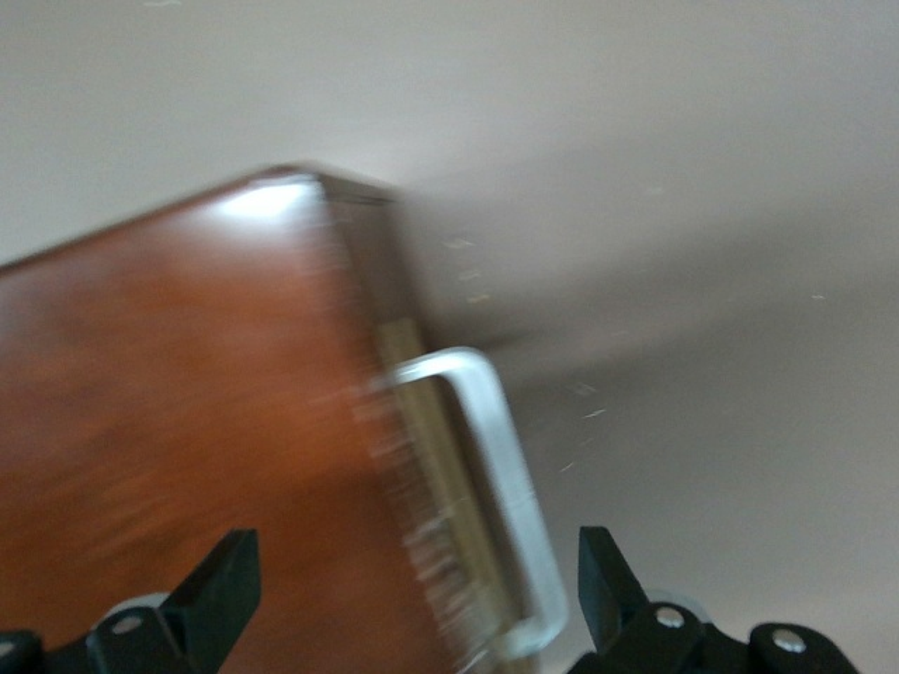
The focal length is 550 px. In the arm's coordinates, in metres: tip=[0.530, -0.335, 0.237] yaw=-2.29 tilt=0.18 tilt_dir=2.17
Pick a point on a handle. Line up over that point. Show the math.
Handle: at (467, 368)
Where the gripper would land: (435, 453)
Gap right in the picture ≈ 0.012 m
Gap up in the picture ≈ 0.025 m
Picture right, in the arm's axes = (cos(yaw), sin(yaw)) = (cos(-2.29), sin(-2.29)) = (-0.659, -0.752)
Picture up, in the arm's axes = (-sin(yaw), cos(yaw)) = (0.752, -0.659)
Move = gap right × picture right + gap up × picture up = 0.012 × (-0.659, -0.752) + 0.025 × (0.752, -0.659) = (0.011, -0.025) m
New position = tip + move = (0.530, -0.335) + (0.011, -0.025) = (0.541, -0.360) m
Distance to move = √(0.011² + (-0.025)²) = 0.027 m
Lined up to begin with (within 0.02 m)? 0.027 ≥ 0.02, so no
